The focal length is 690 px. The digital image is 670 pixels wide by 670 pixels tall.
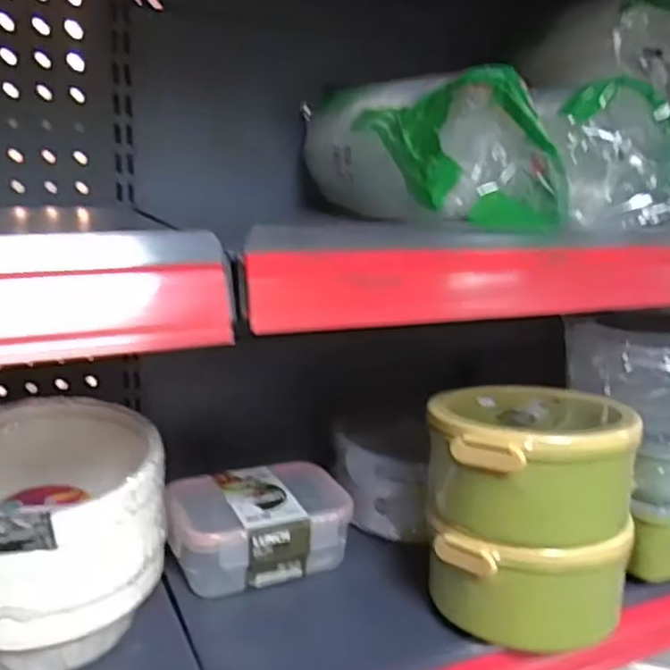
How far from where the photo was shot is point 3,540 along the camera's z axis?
393 mm

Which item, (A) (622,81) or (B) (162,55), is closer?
(A) (622,81)

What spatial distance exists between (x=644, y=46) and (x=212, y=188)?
0.386 meters

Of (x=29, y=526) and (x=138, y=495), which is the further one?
(x=138, y=495)

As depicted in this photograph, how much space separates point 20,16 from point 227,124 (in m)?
0.185

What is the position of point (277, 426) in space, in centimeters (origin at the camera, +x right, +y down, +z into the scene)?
(-6.4, 10.2, 76.6)

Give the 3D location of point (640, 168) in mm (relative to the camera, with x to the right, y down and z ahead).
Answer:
(236, -129, 530)

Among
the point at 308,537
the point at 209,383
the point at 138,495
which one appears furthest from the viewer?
the point at 209,383

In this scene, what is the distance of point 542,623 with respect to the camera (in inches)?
19.83

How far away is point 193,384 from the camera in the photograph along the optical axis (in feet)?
2.465

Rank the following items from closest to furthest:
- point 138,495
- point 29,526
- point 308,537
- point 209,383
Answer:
1. point 29,526
2. point 138,495
3. point 308,537
4. point 209,383

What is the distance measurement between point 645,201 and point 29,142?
0.493m

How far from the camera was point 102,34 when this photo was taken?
22.10 inches

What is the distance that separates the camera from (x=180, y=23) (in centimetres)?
59.8

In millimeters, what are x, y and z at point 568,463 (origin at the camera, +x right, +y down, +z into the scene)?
(162, 89, 475)

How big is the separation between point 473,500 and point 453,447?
0.155ft

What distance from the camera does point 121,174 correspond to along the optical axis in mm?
598

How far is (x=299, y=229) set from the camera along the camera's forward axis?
2.133 feet

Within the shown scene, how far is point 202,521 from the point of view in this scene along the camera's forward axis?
607 millimetres

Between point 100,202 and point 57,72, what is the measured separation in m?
0.107

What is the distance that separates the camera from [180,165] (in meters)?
0.621

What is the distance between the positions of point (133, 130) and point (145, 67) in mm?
55

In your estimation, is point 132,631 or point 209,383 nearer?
point 132,631
